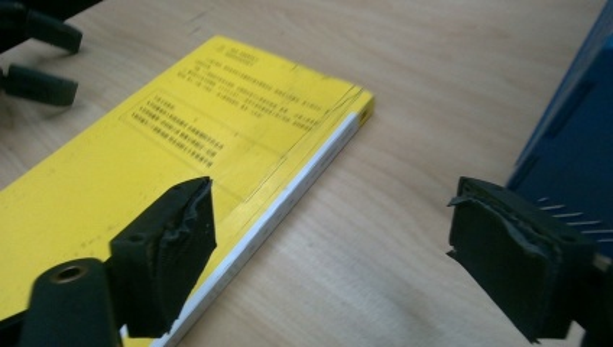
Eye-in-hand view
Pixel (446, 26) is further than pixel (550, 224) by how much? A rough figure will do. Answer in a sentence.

It's 0.19 m deeper.

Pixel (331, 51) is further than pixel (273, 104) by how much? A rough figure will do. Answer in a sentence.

It's 0.05 m deeper.

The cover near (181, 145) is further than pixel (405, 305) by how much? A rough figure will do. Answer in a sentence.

It's 0.05 m deeper.

